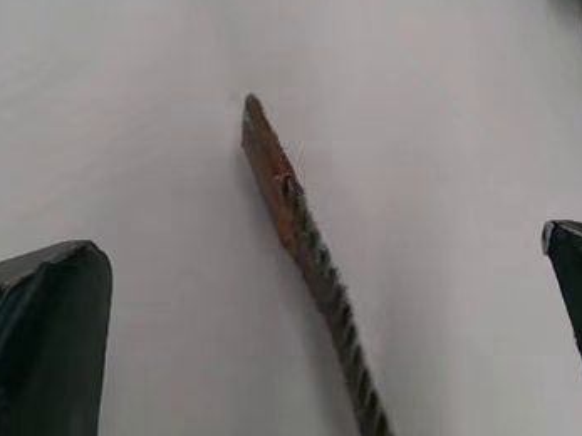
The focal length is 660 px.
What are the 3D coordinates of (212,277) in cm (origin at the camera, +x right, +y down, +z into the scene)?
(-2.2, 1.6, 17.9)

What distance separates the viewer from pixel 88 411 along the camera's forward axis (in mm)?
83

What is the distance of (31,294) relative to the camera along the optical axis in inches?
2.76

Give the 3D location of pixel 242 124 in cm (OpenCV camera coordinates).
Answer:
(-1.5, -2.8, 20.1)

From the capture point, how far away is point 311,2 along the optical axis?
0.223 metres

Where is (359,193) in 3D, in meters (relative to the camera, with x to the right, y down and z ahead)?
(0.019, -0.007, 0.189)

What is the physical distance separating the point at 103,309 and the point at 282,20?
0.149 m

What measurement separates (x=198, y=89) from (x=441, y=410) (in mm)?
118

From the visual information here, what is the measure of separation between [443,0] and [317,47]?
0.049 metres

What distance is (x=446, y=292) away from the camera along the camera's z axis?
0.572 ft

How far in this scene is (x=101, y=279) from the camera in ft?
0.310

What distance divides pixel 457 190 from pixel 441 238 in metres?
0.017

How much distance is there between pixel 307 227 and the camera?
0.575 feet

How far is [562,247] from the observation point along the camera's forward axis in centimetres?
9.6

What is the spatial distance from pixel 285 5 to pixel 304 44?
18 millimetres

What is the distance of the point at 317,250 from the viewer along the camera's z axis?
173 millimetres

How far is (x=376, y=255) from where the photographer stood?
7.09 inches

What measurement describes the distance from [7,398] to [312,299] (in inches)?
4.67
